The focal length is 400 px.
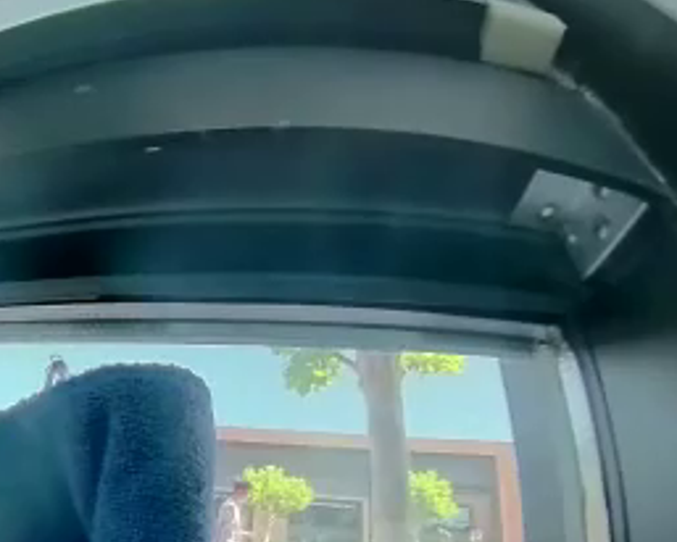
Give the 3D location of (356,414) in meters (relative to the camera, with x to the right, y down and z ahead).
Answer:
(0.011, 0.064, 0.183)

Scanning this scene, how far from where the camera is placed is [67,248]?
0.482ft

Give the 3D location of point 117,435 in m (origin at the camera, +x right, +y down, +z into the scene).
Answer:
(-0.049, 0.037, 0.075)

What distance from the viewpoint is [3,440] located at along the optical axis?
68mm

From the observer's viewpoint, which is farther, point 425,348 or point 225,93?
point 425,348

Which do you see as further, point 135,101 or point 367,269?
point 367,269

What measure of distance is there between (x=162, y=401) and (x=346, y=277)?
0.100 meters

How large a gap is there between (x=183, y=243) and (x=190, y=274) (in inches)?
0.53

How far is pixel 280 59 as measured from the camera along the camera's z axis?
15.5cm

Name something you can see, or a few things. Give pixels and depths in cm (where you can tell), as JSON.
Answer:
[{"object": "window glass", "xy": [409, 511]}, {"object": "blue cloth", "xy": [98, 532], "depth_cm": 6.2}]

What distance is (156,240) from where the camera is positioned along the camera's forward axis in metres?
0.156

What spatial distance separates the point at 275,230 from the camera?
166 millimetres

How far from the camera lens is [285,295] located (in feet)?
0.542

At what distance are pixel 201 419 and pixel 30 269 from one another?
123 millimetres

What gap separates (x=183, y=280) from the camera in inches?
6.15

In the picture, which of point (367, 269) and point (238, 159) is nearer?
point (238, 159)

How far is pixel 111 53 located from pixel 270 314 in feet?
0.419

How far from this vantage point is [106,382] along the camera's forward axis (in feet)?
0.269
